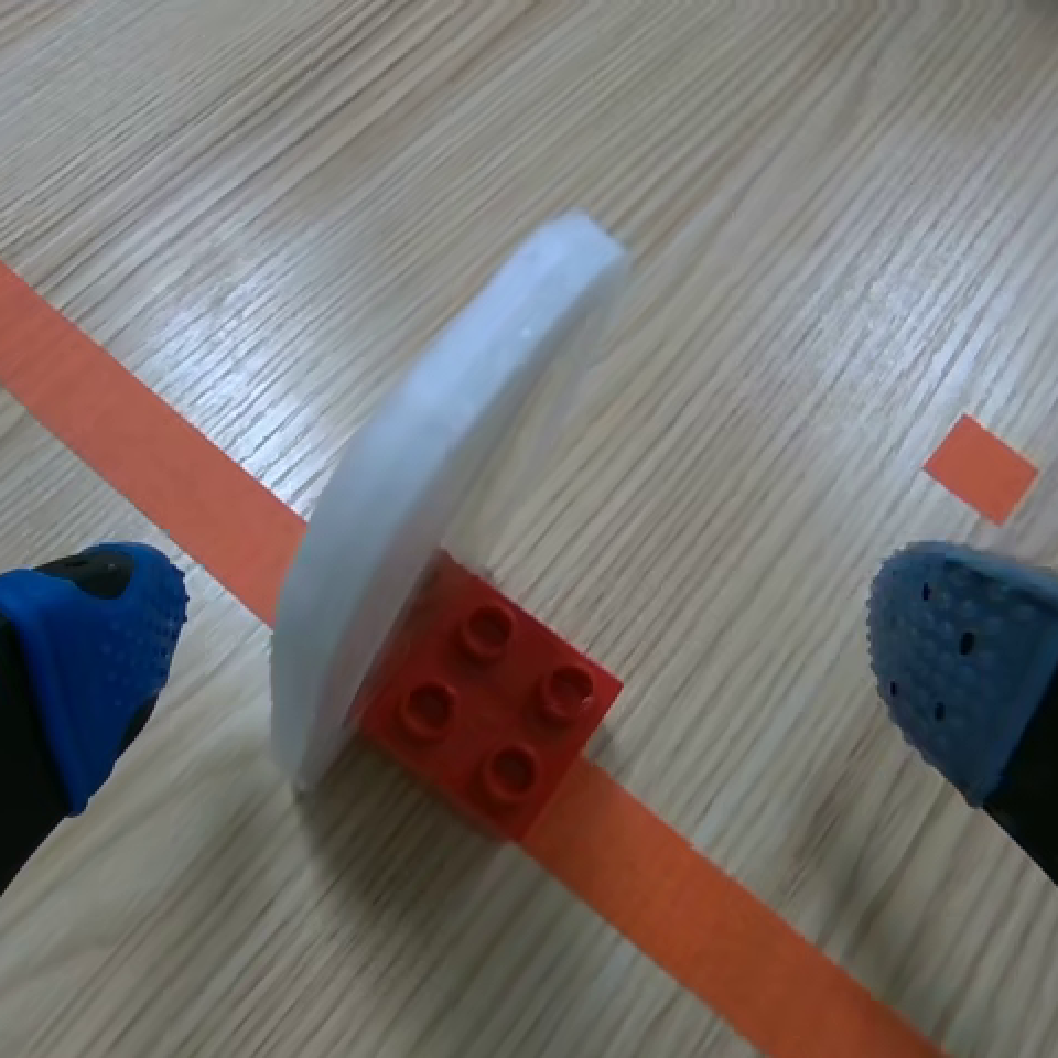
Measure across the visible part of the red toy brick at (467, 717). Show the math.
Actual span ~ 3.2 cm
Edge pixels: (421, 781), (537, 623)
Span in pixels = sqrt((537 - 421)**2 + (781 - 623)**2) = 196 px
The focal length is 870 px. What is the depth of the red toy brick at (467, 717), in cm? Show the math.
Distance from the camera = focal length * actual span / span in pixels = 870 * 3.2 / 196 = 14.2 cm
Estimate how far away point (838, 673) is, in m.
0.17
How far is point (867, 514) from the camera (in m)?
0.18
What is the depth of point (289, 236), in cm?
19.9
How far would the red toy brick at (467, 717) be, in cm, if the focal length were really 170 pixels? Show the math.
Distance from the camera = focal length * actual span / span in pixels = 170 * 3.2 / 196 = 2.8 cm
